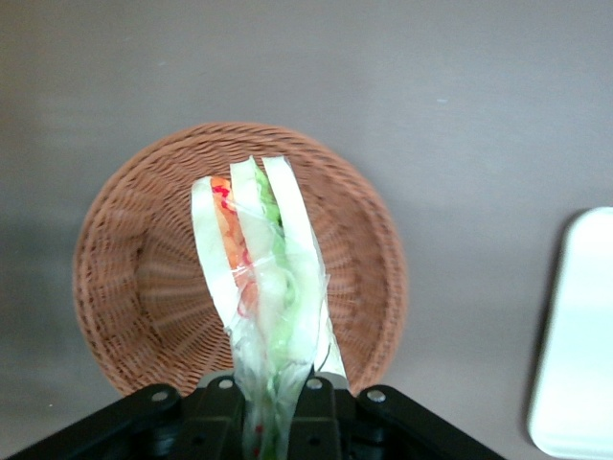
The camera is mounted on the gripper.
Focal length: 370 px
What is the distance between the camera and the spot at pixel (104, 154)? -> 36.1cm.
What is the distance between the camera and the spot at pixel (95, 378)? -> 39.5cm.
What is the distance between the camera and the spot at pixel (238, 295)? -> 14.1cm.
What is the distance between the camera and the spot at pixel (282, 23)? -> 34.3cm.
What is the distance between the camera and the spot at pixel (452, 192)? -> 36.4cm.
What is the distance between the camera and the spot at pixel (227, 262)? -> 15.0cm.
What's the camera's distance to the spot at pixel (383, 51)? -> 34.6cm.
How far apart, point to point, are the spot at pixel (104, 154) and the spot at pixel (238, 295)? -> 29.8cm.
